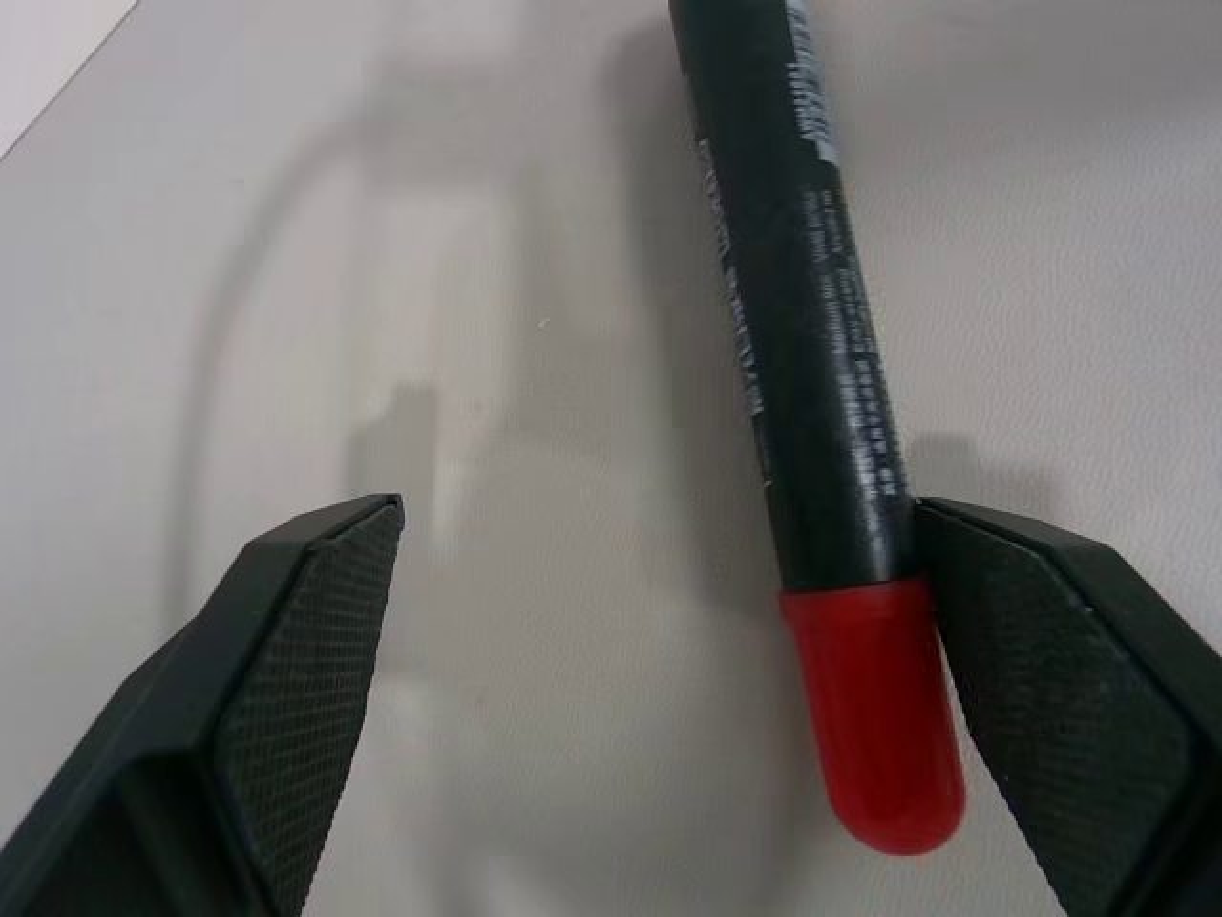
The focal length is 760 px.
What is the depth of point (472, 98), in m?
0.133
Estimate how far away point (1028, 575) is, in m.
0.074
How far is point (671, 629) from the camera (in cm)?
11.1
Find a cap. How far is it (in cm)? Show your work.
Position in the image: (871, 719)
Opposite edges: (852, 589), (903, 854)
Span in pixels = √((903 − 852)² + (854 − 589)²) = 270 px
True span ≈ 3.2 cm
Distance from the camera = focal length × true span / span in pixels = 760 × 3.2 / 270 = 9.0 cm
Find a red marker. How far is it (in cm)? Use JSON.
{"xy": [831, 383], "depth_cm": 9.5}
